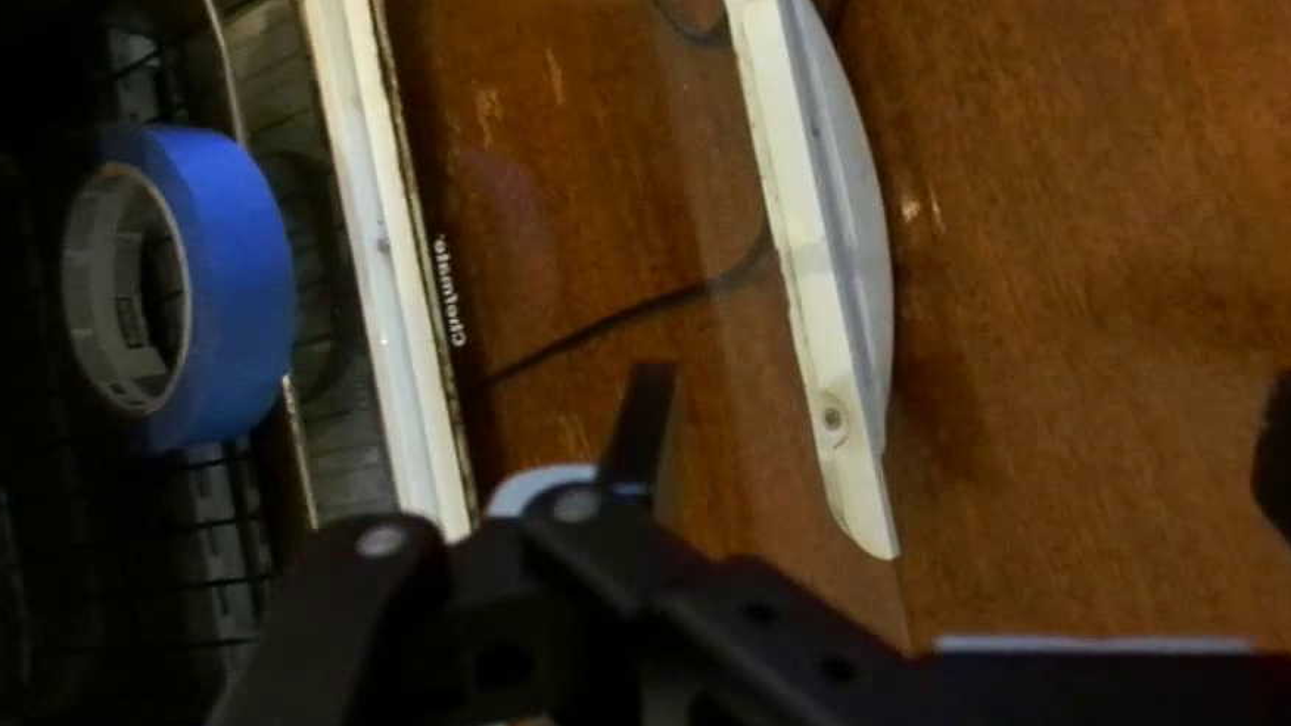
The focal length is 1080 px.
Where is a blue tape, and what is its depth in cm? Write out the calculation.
Pixel: (195, 165)
Endpoints: (185, 129), (228, 439)
Apparent span = sqrt((228 - 185)^2 + (439 - 129)^2) = 313 px
Actual span: about 9.8 cm
Depth = focal length * actual span / apparent span = 1080 * 9.8 / 313 = 33.8 cm
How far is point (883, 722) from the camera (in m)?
0.077
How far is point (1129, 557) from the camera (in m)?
0.281
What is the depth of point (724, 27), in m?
0.334
